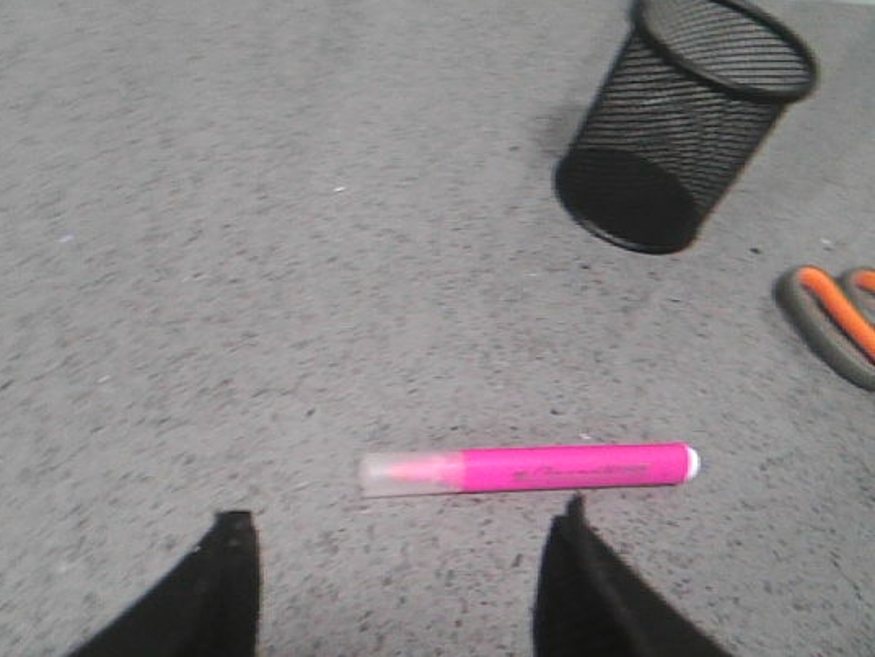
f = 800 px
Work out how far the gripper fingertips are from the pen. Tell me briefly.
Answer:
19.1 cm from the fingertips.
